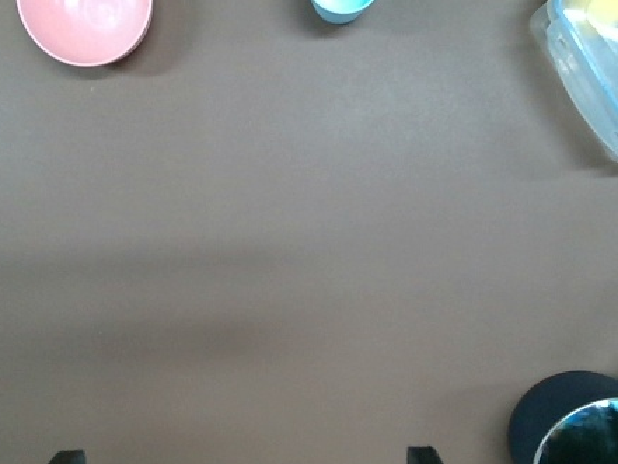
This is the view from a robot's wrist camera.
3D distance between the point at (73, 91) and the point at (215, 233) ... 219 millimeters
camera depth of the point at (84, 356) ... 620 millimeters
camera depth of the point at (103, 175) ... 599 millimeters
